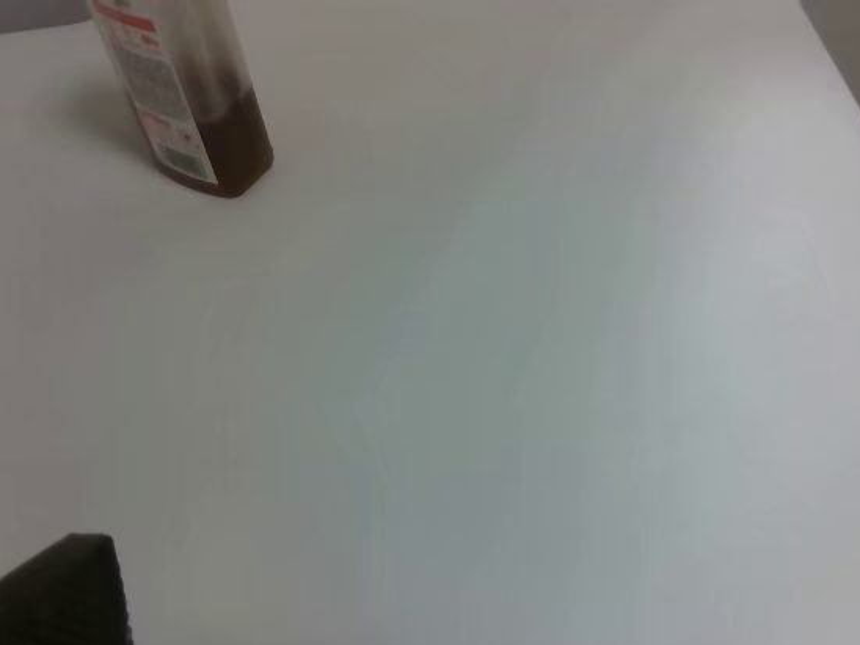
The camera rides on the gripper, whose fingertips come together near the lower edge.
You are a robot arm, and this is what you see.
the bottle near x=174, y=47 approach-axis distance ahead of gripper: 33.7 cm
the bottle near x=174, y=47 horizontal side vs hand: Left
